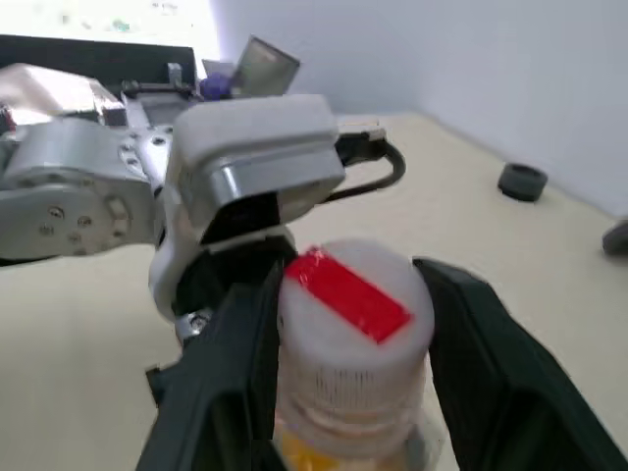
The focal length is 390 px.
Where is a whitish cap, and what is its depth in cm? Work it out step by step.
Position in the image: (355, 299)
Edge pixels: (281, 347), (425, 348)
Size in the image = √((425 − 281)² + (348 − 347)²) = 144 px
True size ≈ 3.1 cm
Depth = focal length × true size ÷ size in the image = 390 × 3.1 ÷ 144 = 8.4 cm
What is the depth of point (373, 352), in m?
0.079
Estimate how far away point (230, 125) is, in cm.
9.9
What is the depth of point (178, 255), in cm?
15.0
